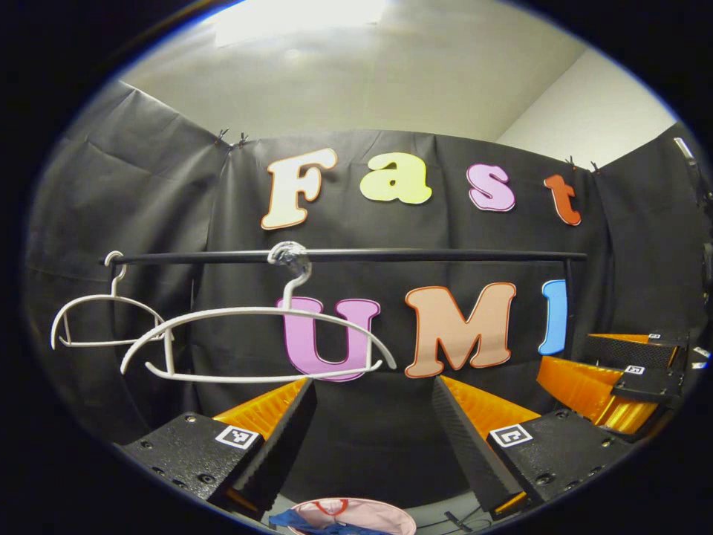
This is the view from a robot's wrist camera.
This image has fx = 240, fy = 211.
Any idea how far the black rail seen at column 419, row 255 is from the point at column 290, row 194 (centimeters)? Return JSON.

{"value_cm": 64}

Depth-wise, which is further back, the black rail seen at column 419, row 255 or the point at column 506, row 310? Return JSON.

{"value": "point at column 506, row 310"}

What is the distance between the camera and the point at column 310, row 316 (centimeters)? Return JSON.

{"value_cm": 27}

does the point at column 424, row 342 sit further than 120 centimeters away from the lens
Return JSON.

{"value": false}

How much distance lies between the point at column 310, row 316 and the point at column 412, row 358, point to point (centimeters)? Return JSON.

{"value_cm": 40}

